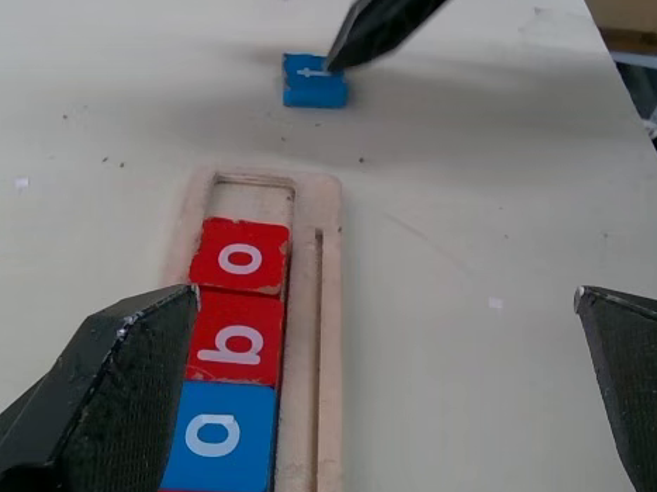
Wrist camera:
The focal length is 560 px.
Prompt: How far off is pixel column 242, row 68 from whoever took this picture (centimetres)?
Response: 28.6 centimetres

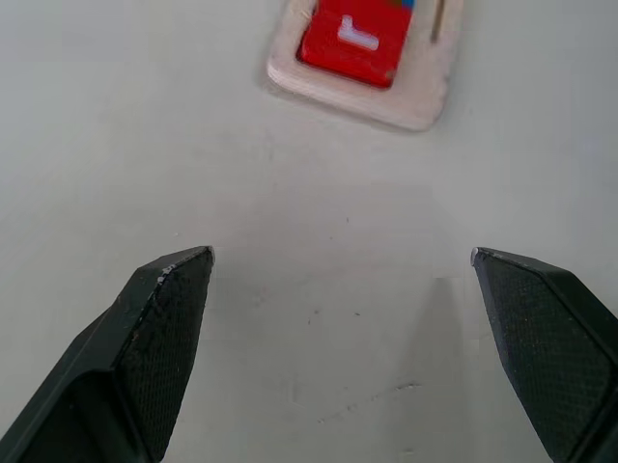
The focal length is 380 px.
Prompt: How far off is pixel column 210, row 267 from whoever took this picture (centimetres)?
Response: 10.3 centimetres

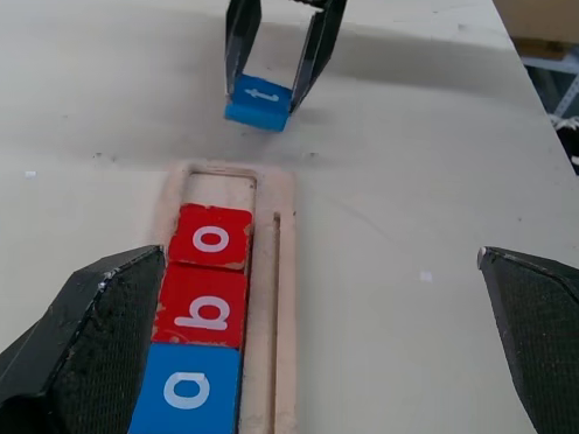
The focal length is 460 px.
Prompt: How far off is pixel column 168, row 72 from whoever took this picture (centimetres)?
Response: 27.8 centimetres

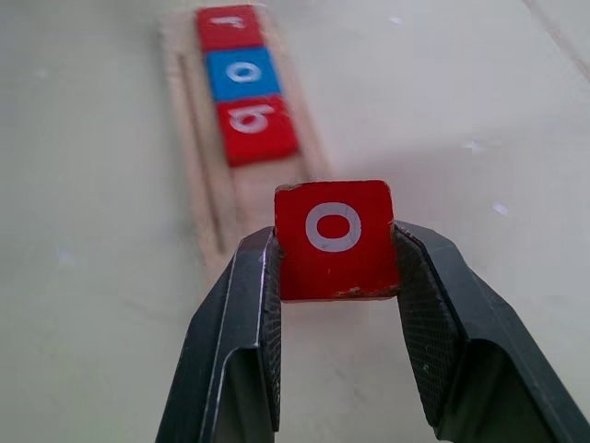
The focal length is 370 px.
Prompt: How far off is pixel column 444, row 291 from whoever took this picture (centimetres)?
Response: 6.5 centimetres

